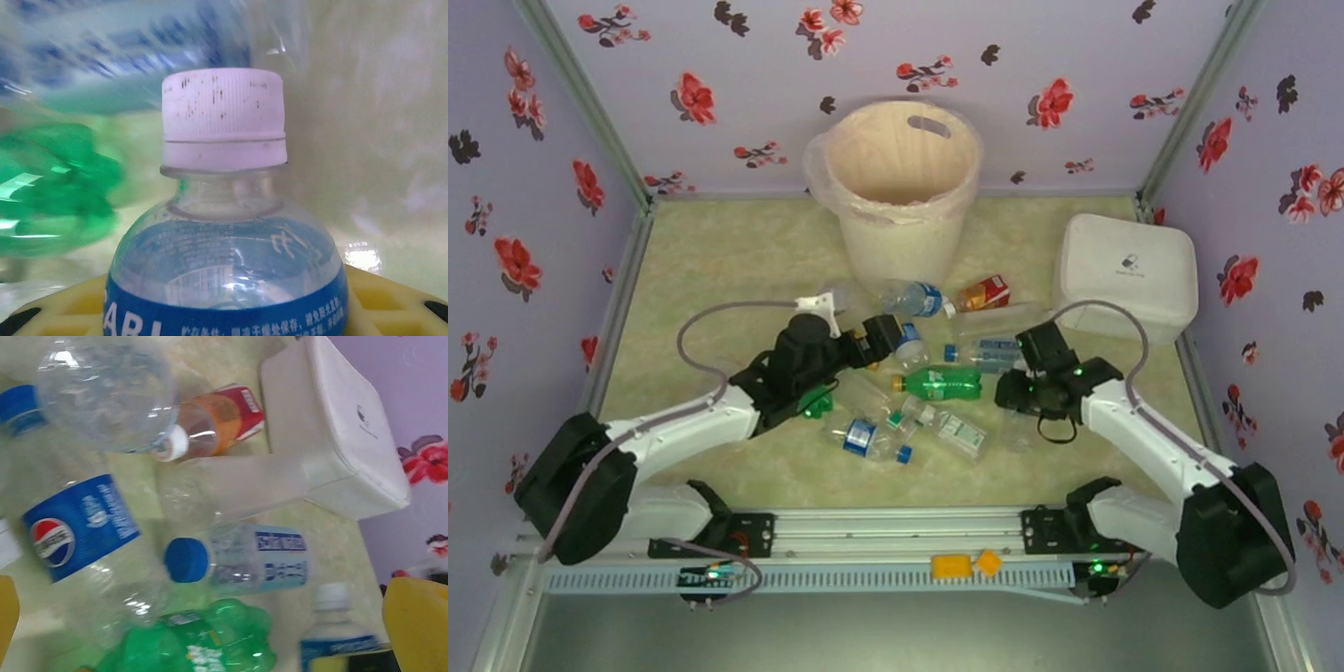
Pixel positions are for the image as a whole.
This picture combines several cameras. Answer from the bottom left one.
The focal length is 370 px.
What movement along the gripper's own three axes takes its tips to the green bottle near x=195, y=655?
0.1 inches to the left, 5.0 inches down and 2.3 inches forward in the gripper frame.
Is the Pepsi-labelled bottle near x=82, y=528 further left than the gripper is? Write 1 for yes and 0 for no.
1
So is the white box near x=336, y=430 left of the fingers, or right of them?
Right, judging by the image.
How much left-right adjustment before the fingers are lined up with the orange-red labelled bottle near x=219, y=420?
That's 0.6 inches to the right.
How far ahead of the fingertips, in the direction they point, is the Pepsi-labelled bottle near x=82, y=528?
I'd say 3.2 inches.
